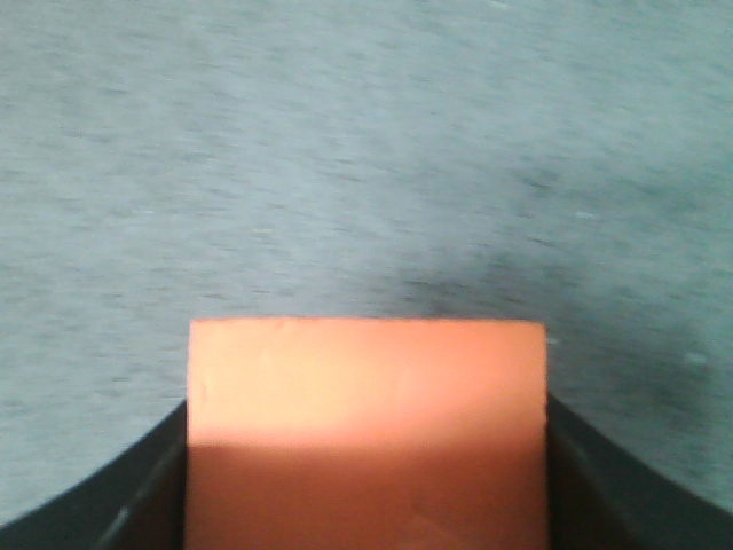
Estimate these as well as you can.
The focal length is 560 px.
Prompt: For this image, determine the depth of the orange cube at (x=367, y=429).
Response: 9.0 centimeters.

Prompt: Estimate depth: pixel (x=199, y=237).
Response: 24.5 centimeters.

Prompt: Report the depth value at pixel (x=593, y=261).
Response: 22.8 centimeters.

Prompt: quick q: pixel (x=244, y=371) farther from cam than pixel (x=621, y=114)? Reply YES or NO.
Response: NO.

